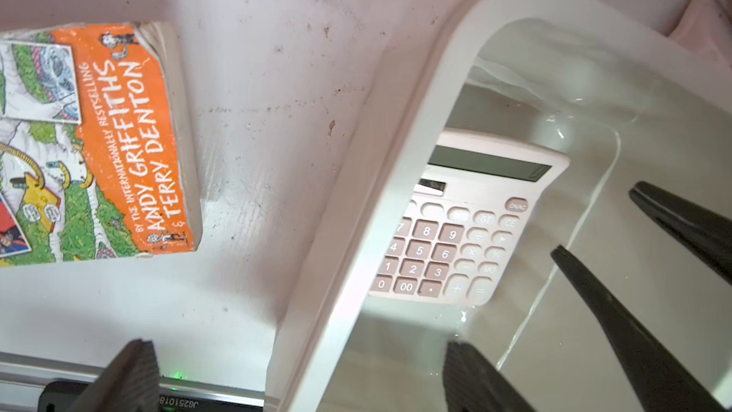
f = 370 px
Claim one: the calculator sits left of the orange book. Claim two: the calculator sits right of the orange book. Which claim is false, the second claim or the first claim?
the first claim
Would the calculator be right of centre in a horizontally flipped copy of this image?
no
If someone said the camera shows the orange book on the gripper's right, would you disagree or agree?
disagree
